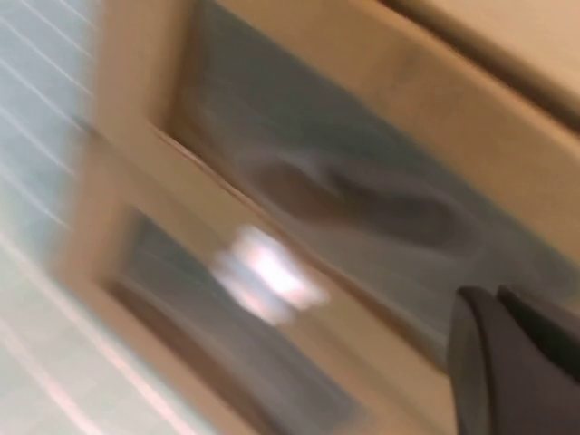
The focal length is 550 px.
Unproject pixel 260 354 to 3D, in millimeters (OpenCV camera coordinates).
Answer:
(-13, 77, 319)

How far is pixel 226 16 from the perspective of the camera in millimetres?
213

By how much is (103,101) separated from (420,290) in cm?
17.5

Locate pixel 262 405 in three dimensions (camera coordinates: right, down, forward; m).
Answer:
(-0.012, 0.111, 0.335)

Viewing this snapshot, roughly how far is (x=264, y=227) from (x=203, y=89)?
6.8 centimetres

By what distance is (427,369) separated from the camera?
0.241m

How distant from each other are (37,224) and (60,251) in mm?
63

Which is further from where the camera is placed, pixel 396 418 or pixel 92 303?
pixel 92 303

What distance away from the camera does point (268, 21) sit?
196mm

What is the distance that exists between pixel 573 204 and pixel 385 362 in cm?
12.0

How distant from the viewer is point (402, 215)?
211 millimetres

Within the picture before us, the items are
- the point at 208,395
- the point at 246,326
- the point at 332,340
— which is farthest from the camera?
the point at 208,395

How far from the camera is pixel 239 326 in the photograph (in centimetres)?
32.0

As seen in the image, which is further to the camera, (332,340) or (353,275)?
(332,340)

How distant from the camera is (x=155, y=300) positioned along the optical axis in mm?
352

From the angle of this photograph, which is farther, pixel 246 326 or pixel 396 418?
pixel 246 326

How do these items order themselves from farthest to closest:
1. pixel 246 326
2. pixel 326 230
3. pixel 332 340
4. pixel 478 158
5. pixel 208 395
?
pixel 208 395
pixel 246 326
pixel 332 340
pixel 326 230
pixel 478 158

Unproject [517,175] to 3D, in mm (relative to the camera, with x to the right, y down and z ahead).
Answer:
(73, -15, 171)

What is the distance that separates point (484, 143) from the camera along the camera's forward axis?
0.173m

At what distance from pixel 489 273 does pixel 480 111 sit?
2.48 inches

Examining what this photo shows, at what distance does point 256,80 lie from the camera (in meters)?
0.221

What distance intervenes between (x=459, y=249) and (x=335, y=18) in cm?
9.3

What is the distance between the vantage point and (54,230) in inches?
16.78
